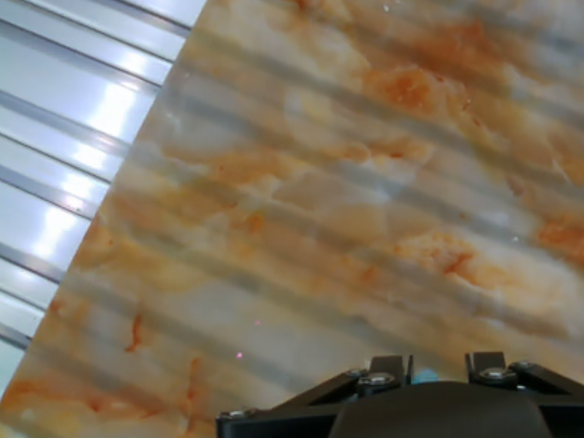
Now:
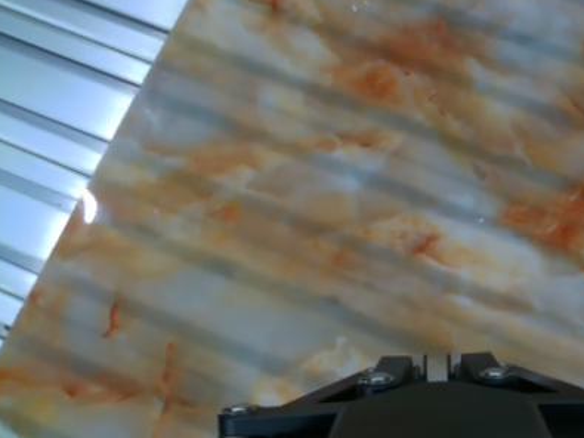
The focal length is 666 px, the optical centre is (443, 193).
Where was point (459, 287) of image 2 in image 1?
[491, 309]
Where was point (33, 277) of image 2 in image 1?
[54, 287]
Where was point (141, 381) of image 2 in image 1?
[165, 397]
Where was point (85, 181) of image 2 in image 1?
[105, 187]
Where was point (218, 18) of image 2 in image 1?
[241, 15]
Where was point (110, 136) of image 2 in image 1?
[130, 140]
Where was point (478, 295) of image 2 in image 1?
[511, 317]
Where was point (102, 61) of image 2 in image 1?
[120, 58]
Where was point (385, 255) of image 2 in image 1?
[415, 273]
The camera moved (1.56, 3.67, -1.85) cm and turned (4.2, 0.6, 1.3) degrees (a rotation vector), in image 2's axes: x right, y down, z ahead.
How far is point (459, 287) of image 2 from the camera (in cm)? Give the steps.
In image 1: (491, 309)
Lens distortion: small
Corrected for the turn = (491, 309) rotated by (-4.2, -0.6, -1.3) degrees = (488, 359)
Disparity in y = 359 - 287 = 72 px
Pixels from centre = 359 - 193 = 166 px
Depth = (focal length * move down - pixels from centre * move ahead) / disparity = (666 * 3.67 - 166 * (-1.85)) / 72 = (2444.22 - (-307.1)) / 72 = 2751.32 / 72 = 38.2 cm
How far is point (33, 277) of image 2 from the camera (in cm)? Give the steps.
In image 1: (54, 287)
Lens distortion: small
Corrected for the turn = (54, 287) rotated by (-4.2, -0.6, -1.3) degrees = (42, 347)
Disparity in y = 347 - 277 = 70 px
Pixels from centre = 347 - 193 = 154 px
Depth = (focal length * move down - pixels from centre * move ahead) / disparity = (666 * 3.67 - 154 * (-1.85)) / 70 = (2444.22 - (-284.9)) / 70 = 2729.12 / 70 = 39.0 cm
